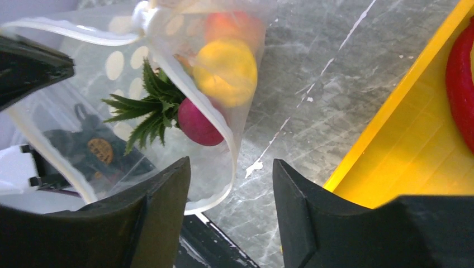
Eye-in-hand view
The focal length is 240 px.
<question>Quick one: is the red chili pepper @ x=461, y=78 leftward of the tool tip?
[A] Yes
[B] No</question>
<answer>B</answer>
<question>How far left or right should I steer the arm to line up with the yellow tray @ x=414, y=151?
[A] right: 22.2 cm
[B] left: 22.2 cm</question>
<answer>A</answer>
<question>I need the approach-axis distance from the fingertips to the red chili pepper @ x=461, y=78.
[A] 26.4 cm
[B] 13.0 cm</question>
<answer>B</answer>
